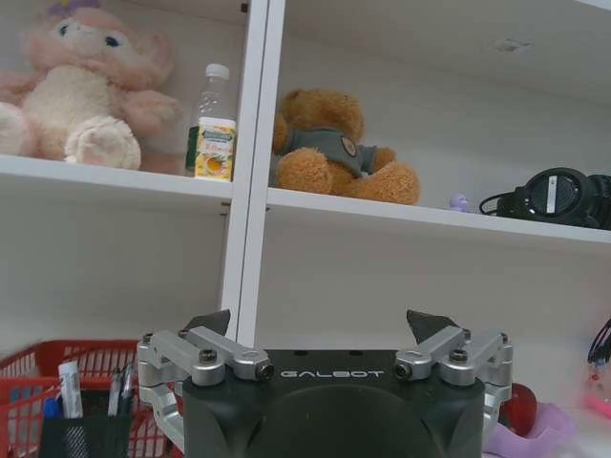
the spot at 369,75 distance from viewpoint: 71.3 centimeters
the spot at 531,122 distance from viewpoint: 79.4 centimeters
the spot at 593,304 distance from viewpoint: 81.0 centimeters
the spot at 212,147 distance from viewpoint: 43.6 centimeters
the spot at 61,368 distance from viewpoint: 38.8 centimeters
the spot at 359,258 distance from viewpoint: 69.1 centimeters
